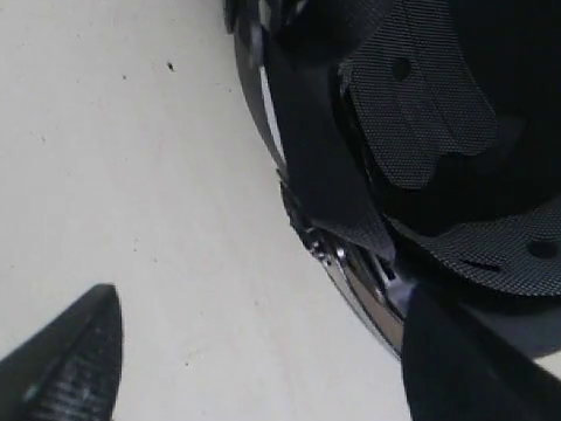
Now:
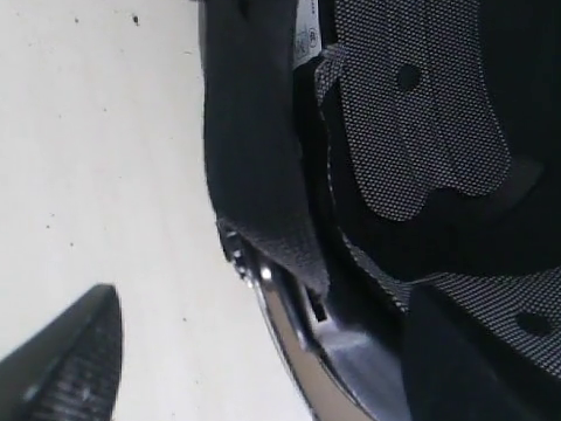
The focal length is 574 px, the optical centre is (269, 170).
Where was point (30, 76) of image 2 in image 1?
[99, 131]
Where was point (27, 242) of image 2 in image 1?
[121, 264]
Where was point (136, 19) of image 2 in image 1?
[171, 66]
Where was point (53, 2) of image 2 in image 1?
[104, 67]
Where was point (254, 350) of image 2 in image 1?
[314, 316]
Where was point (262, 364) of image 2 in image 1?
[322, 326]
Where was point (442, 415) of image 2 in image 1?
on the gripper
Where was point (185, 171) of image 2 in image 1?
[232, 181]
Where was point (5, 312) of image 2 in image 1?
hidden
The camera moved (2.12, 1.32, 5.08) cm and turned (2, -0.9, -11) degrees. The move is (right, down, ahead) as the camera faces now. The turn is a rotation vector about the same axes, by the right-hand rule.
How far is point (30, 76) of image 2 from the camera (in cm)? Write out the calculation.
Match in image 1: (99, 131)
Lens distortion: small
Without the rotation = (99, 131) rotated by (-2, 0.9, 11) degrees = (118, 120)
Disparity in x = 118 - 30 = 88 px
Pixels from centre = 118 - 269 = -151 px
Depth = (focal length · move right - pixels from centre · move ahead) / disparity = (574 · 2.12 - (-151) · 5.08) / 88 = (1216.88 - (-767.08)) / 88 = 1983.96 / 88 = 22.5 cm
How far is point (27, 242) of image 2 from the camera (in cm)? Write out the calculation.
Match in image 1: (121, 264)
Lens distortion: small
Without the rotation = (121, 264) rotated by (-2, 0.9, 11) degrees = (113, 255)
Disparity in x = 113 - 27 = 86 px
Pixels from centre = 113 - 269 = -156 px
Depth = (focal length · move right - pixels from centre · move ahead) / disparity = (574 · 2.12 - (-156) · 5.08) / 86 = (1216.88 - (-792.48)) / 86 = 2009.36 / 86 = 23.4 cm
